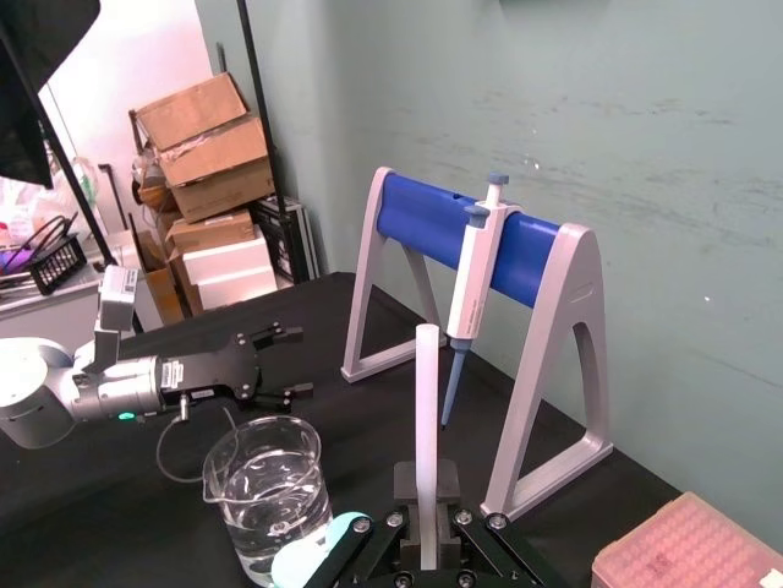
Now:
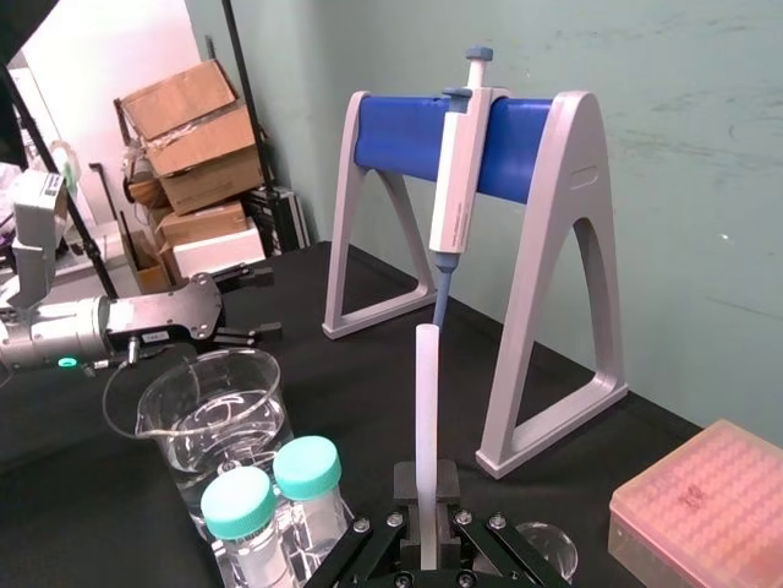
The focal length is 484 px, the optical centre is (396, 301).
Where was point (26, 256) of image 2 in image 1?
[103, 335]
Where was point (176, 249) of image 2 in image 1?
[186, 257]
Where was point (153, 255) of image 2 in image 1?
[160, 257]
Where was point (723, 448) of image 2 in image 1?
[688, 519]
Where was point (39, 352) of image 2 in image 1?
[104, 408]
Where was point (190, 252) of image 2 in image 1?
[199, 261]
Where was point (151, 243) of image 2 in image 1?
[157, 244]
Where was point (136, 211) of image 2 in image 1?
[144, 212]
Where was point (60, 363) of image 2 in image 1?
[120, 417]
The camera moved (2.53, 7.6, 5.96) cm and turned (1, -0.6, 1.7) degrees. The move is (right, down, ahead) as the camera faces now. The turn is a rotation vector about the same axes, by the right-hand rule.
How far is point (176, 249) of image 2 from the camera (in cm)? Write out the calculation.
Match in image 1: (186, 257)
Lens distortion: small
Without the rotation = (186, 257) rotated by (-1, 0.6, -1.7) degrees = (191, 272)
Disparity in y = 272 - 249 = 23 px
Pixels from centre = 272 - 301 = -29 px
Depth = (focal length * move down - pixels from centre * move ahead) / disparity = (484 * 7.6 - (-29) * 5.96) / 23 = (3678.4 - (-172.84)) / 23 = 3851.24 / 23 = 167.4 cm
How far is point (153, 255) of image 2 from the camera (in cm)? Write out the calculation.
Match in image 1: (160, 257)
Lens distortion: small
Without the rotation = (160, 257) rotated by (-1, 0.6, -1.7) degrees = (165, 273)
Disparity in y = 273 - 255 = 18 px
Pixels from centre = 273 - 301 = -28 px
Depth = (focal length * move down - pixels from centre * move ahead) / disparity = (484 * 7.6 - (-28) * 5.96) / 18 = (3678.4 - (-166.88)) / 18 = 3845.28 / 18 = 213.6 cm
